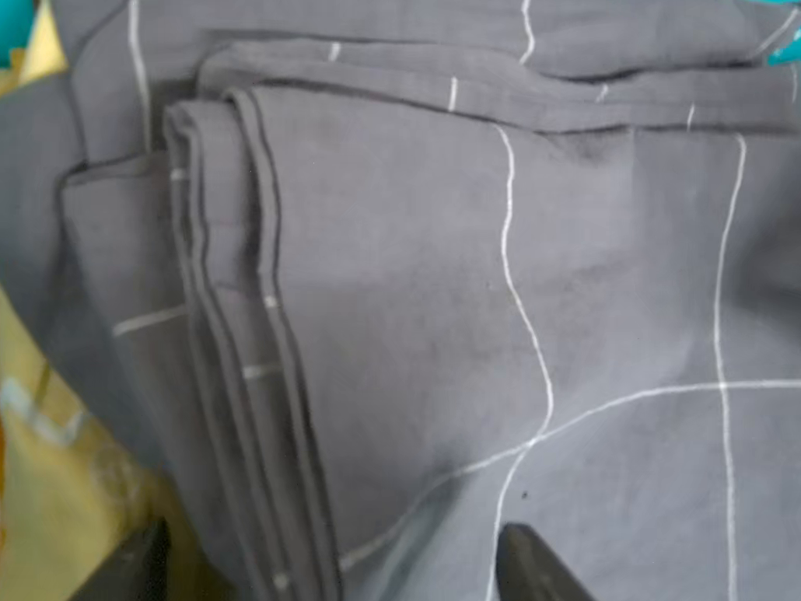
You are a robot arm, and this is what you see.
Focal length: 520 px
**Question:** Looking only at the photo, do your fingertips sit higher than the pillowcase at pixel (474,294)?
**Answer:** no

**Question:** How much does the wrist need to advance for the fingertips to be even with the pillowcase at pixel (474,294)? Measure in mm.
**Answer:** 29

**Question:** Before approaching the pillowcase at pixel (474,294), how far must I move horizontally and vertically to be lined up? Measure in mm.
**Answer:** right: 29, then up: 34

